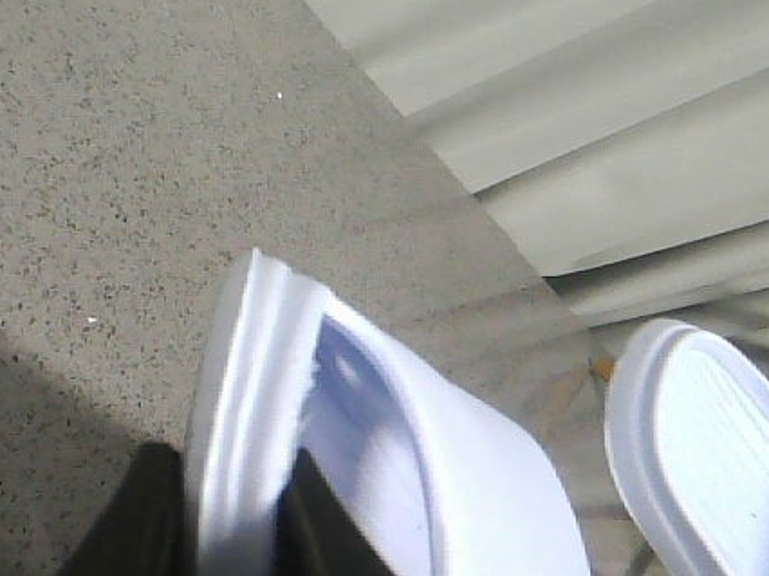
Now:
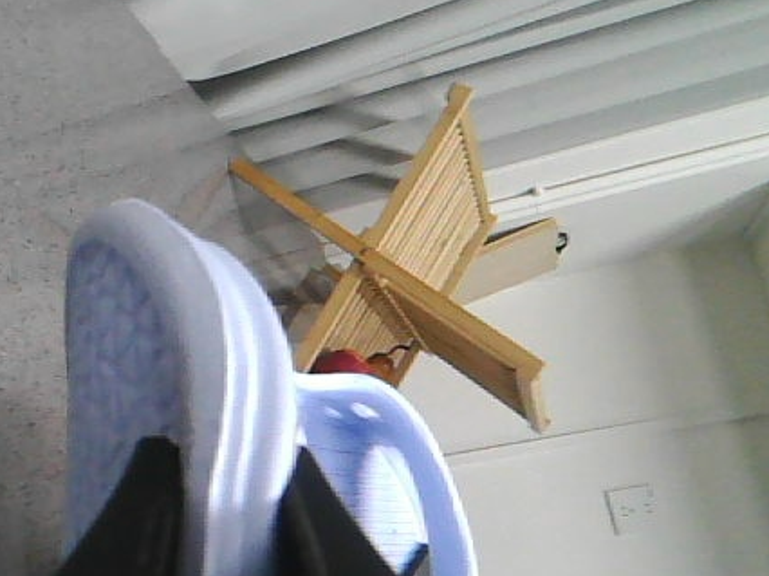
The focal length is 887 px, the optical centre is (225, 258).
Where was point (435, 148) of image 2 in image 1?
out of view
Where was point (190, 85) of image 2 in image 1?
[546, 281]
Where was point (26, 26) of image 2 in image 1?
[395, 234]
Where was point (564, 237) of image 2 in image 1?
out of view
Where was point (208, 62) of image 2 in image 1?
[568, 259]
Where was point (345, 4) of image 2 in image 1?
[727, 201]
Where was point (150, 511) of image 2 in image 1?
on the gripper
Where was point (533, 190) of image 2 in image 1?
out of view
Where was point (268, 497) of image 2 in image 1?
moved
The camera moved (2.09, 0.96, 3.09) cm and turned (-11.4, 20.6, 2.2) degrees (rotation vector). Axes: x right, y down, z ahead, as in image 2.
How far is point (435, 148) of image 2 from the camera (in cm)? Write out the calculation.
In image 1: out of view, so can't triangulate
Estimated depth ≈ 93.2 cm
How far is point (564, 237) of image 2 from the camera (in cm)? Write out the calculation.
In image 1: out of view, so can't triangulate
Estimated depth ≈ 161.2 cm
